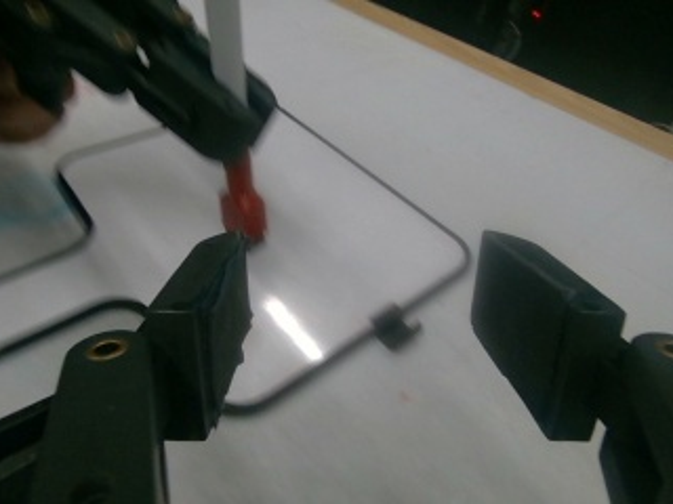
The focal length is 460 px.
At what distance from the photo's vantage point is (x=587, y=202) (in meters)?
0.304

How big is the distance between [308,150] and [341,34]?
0.741 ft

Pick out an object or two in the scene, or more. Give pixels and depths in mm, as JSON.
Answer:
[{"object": "marker", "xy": [242, 162], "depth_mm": 161}]

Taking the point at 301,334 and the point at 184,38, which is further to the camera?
the point at 301,334

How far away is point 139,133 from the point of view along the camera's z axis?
30.2 centimetres

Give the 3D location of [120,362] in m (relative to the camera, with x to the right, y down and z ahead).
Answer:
(-0.031, 0.016, 0.064)

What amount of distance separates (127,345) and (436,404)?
0.492 feet

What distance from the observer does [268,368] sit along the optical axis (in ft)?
0.618

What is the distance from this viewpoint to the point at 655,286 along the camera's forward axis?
0.255 m

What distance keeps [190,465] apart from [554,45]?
1901mm

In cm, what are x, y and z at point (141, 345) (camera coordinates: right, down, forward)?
(-2.9, 1.4, 6.8)

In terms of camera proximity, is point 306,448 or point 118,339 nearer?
point 118,339

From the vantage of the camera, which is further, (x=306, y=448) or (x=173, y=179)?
(x=173, y=179)

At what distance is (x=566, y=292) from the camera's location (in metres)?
0.077

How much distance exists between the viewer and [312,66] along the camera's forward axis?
0.407 m

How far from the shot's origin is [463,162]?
0.322 meters

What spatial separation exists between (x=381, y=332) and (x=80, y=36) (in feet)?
0.517

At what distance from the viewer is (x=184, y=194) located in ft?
0.851
